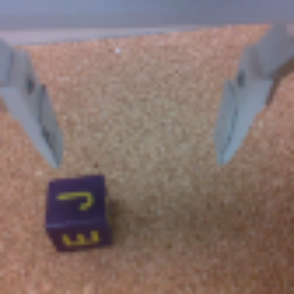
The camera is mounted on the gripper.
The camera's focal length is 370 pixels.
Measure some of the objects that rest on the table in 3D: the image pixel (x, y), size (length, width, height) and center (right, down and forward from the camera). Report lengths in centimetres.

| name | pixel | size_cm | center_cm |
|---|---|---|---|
| purple letter cube | [75, 215] | [3.6, 3.5, 3.4] | [-4.2, 4.4, 23.7] |

